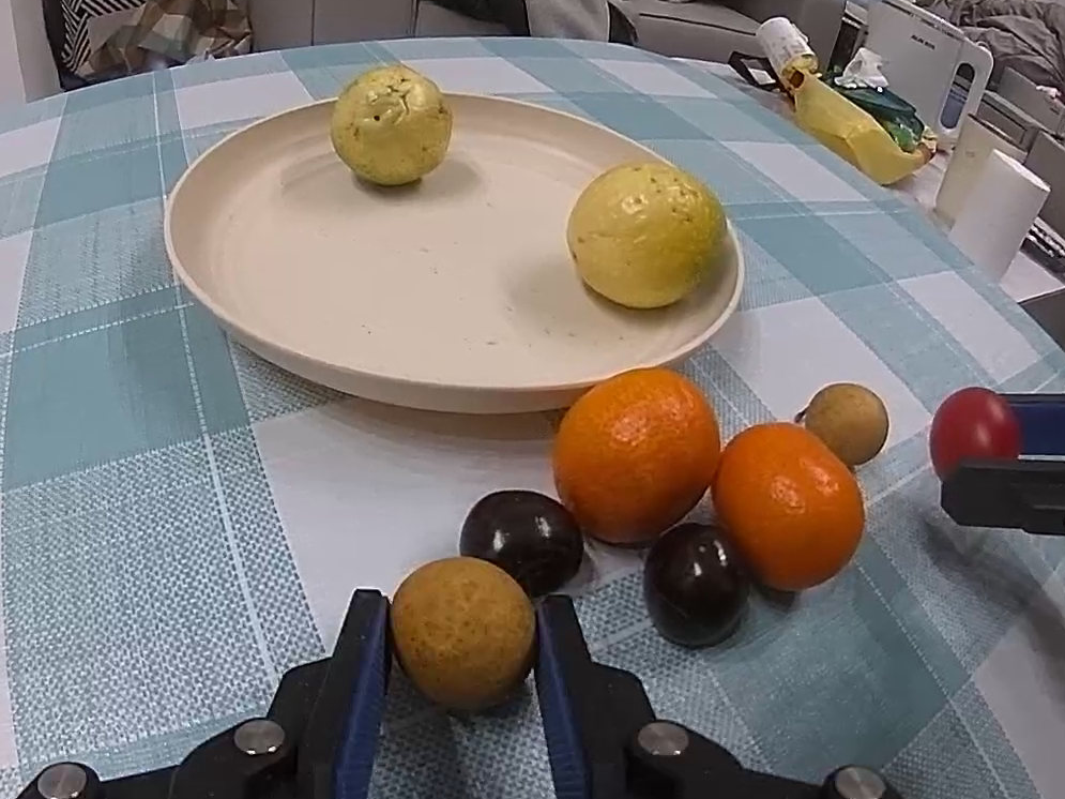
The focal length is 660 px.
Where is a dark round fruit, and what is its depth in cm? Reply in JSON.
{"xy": [518, 530], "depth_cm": 15.6}
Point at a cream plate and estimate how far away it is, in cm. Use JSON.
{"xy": [446, 294], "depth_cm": 24.5}
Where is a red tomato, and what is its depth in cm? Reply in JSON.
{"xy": [975, 424], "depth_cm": 16.1}
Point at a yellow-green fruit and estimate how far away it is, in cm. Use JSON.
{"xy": [649, 231], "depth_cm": 21.8}
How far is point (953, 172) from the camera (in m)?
0.628
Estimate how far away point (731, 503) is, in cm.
16.4
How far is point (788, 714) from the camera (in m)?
0.149
